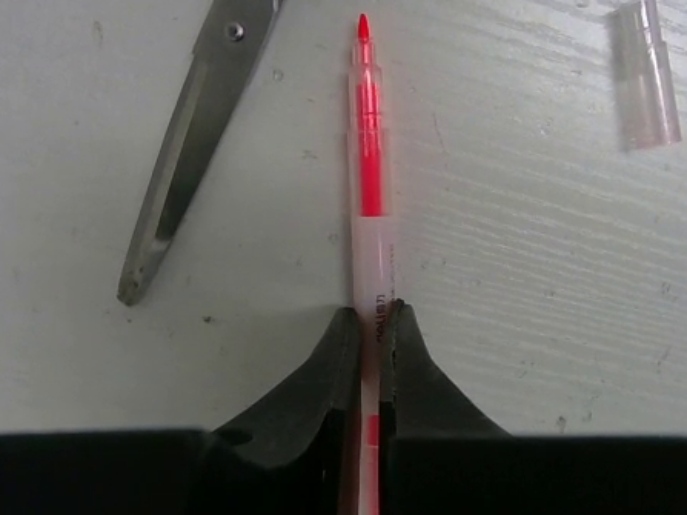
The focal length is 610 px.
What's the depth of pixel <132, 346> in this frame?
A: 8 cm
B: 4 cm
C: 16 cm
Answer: C
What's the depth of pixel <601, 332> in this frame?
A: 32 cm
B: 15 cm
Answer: B
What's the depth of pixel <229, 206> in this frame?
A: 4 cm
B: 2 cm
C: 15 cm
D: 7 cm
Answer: C
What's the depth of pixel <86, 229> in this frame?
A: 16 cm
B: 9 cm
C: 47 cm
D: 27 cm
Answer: A
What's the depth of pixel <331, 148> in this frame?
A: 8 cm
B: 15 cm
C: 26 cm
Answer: B
